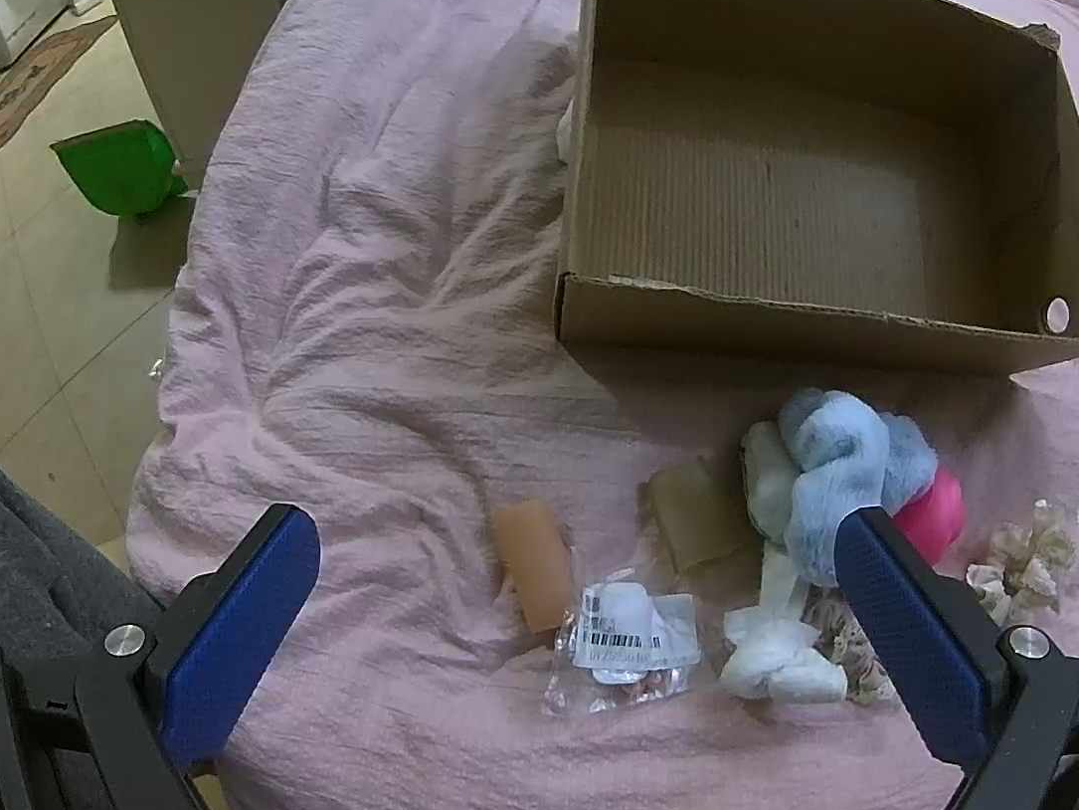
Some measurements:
### How broad is the tan block?
27 millimeters.

### Tell which is farther away: the tan block or the green bin.
The green bin.

### What depth would a depth sensor at the camera report for the fluffy light-blue scrunchie?
195 millimeters.

### What's the camera depth reading for the white cloth?
185 millimeters.

